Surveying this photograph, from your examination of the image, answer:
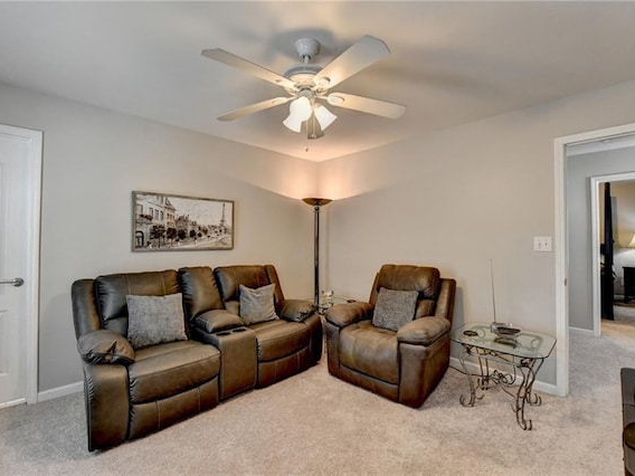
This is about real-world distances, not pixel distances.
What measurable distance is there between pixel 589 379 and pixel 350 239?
280 cm

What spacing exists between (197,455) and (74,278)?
183cm

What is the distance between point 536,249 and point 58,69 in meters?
3.95

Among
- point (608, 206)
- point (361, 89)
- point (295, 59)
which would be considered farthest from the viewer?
point (608, 206)

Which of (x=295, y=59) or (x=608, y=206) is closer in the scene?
(x=295, y=59)

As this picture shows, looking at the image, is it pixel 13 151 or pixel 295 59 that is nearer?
pixel 295 59

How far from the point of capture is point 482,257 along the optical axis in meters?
3.10

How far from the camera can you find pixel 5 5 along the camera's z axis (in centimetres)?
166

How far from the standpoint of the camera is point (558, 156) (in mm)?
2635

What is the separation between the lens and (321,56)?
2051 millimetres

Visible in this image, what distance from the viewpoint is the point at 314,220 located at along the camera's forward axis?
15.1 feet

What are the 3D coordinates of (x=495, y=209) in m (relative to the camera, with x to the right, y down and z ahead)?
(1.70, -0.27, 3.01)

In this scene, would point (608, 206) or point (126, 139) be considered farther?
point (608, 206)

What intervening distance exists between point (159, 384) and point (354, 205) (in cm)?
296

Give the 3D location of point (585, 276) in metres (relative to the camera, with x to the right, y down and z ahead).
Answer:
(3.71, 0.53, 4.36)

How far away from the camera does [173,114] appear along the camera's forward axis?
3.04 m

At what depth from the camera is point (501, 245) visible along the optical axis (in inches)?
117

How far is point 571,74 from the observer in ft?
7.29

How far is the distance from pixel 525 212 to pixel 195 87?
9.77 ft

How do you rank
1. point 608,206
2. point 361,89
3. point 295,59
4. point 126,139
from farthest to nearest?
point 608,206, point 126,139, point 361,89, point 295,59

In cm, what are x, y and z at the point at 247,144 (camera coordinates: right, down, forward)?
(-85, -114, 394)

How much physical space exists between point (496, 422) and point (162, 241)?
3.24 m

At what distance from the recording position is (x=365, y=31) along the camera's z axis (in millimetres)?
1797
